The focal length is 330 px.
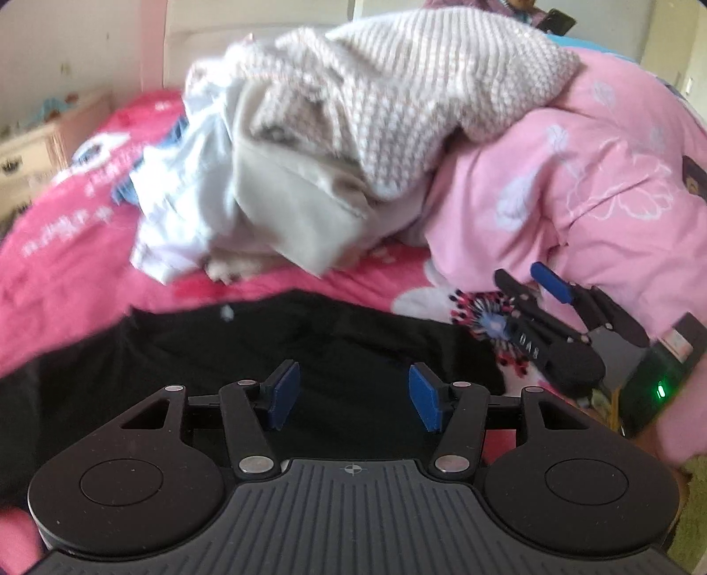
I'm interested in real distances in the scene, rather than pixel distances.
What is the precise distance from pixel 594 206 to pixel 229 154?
1.200ft

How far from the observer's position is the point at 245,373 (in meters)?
0.283

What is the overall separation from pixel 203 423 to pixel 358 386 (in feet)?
0.684

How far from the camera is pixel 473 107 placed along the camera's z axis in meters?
0.255

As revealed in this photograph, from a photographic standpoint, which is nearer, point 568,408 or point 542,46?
point 568,408

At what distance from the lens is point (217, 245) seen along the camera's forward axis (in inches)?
12.68

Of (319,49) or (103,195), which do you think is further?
(103,195)

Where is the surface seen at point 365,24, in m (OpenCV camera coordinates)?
(0.015, -0.359, 0.341)

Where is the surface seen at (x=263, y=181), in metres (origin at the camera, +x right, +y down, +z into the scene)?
(-0.088, -0.105, 0.299)

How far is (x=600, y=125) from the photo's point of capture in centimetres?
22.4

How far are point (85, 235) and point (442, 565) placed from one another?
0.550 m

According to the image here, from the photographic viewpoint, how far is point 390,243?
1.419ft

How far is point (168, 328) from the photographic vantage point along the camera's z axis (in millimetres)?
305

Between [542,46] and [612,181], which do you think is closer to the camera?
[612,181]

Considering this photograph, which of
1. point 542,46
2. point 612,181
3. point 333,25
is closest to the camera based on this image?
point 612,181

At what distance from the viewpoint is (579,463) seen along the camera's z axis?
52 millimetres

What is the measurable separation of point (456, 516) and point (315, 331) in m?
0.278

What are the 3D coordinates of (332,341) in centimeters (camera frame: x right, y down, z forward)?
(-2.1, 4.9, 31.4)

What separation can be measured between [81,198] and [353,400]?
22.69 inches

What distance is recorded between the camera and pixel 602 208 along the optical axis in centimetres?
24.3

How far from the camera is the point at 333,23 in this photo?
0.828 m

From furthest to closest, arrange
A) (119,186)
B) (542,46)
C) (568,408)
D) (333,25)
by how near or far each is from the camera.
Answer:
(333,25), (119,186), (542,46), (568,408)

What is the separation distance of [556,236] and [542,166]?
9.6 centimetres
